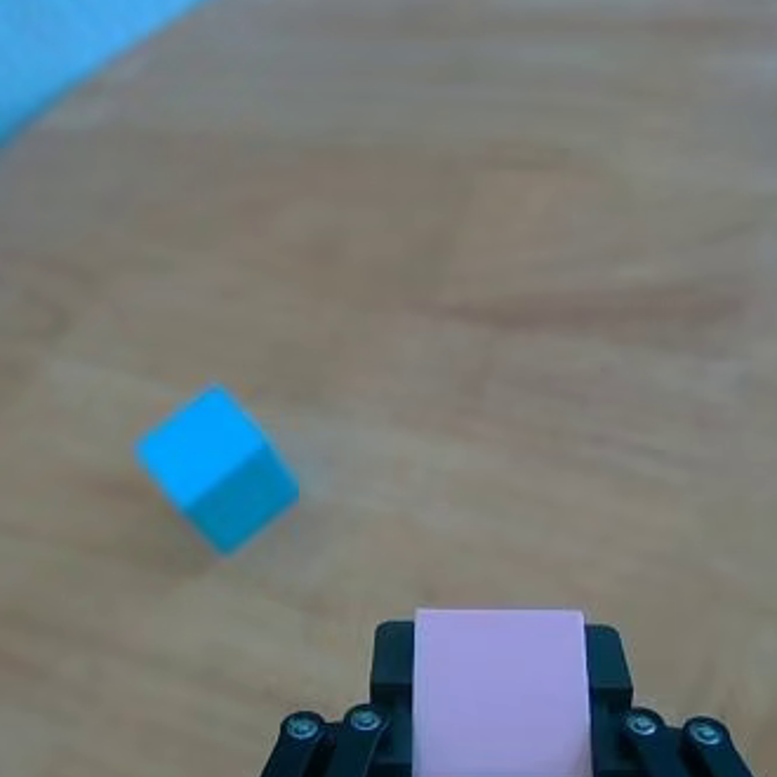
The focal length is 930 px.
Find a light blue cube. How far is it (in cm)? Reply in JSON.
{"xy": [210, 460], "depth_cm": 26.0}
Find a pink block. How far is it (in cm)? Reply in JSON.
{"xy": [500, 676], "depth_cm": 15.1}
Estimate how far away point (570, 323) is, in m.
0.30
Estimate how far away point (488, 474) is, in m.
0.27
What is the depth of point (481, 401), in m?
0.29
